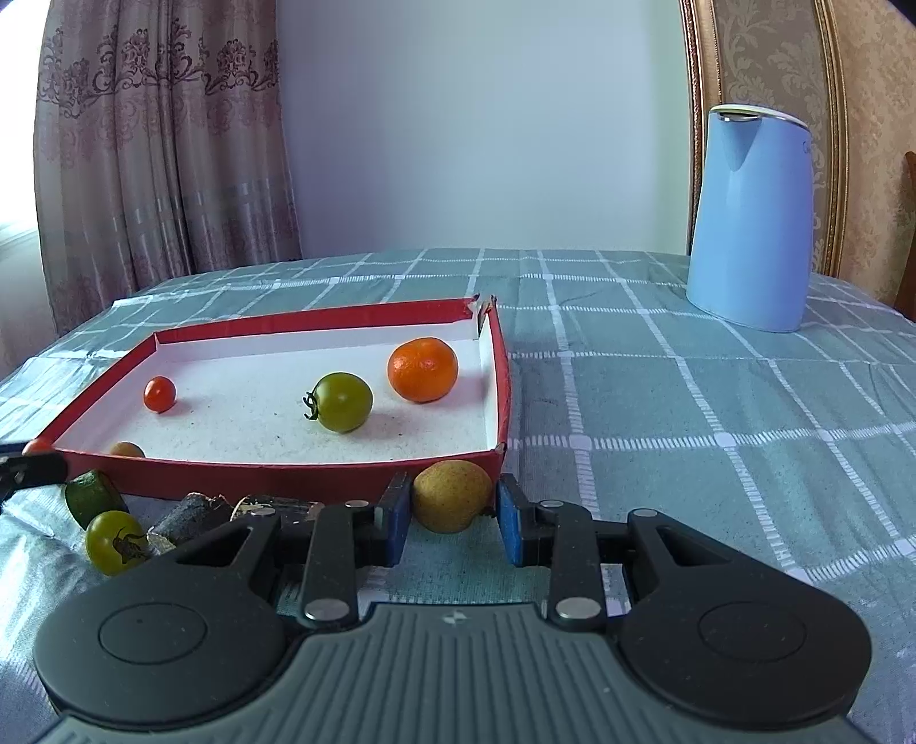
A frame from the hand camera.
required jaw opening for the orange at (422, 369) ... 4.5 centimeters
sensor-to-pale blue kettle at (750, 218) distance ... 32.3 centimeters
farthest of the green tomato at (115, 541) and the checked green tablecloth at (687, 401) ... the checked green tablecloth
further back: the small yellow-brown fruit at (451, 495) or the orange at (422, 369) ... the orange
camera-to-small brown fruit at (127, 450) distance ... 19.6 centimeters
